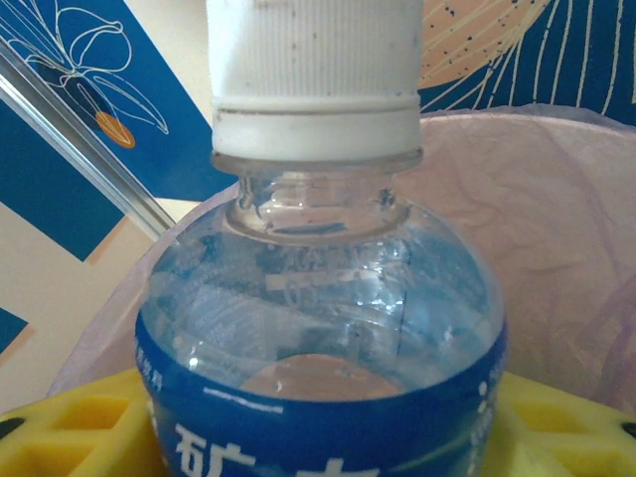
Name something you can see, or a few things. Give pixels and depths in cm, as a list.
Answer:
- pink liner (556,229): 19.7 cm

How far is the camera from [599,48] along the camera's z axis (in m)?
0.202

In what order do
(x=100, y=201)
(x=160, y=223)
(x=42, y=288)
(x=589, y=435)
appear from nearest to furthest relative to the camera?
(x=589, y=435) → (x=42, y=288) → (x=100, y=201) → (x=160, y=223)

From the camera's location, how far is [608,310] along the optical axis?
0.635 feet

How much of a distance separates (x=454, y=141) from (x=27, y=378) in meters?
0.649

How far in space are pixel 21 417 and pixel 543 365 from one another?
321 millimetres

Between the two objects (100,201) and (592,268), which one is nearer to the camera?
(592,268)

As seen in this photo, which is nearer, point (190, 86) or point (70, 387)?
point (70, 387)

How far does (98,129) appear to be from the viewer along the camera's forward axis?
0.537 m

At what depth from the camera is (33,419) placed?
0.210 feet

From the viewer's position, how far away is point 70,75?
45.7cm

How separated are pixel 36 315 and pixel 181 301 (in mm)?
627

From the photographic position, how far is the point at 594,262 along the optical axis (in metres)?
0.187

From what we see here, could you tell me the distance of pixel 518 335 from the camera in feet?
0.942

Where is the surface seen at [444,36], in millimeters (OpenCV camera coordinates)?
(77, -122, 233)

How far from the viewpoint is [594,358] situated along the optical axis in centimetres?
22.6

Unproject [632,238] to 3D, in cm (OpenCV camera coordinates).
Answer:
(13.0, 0.0, 15.9)
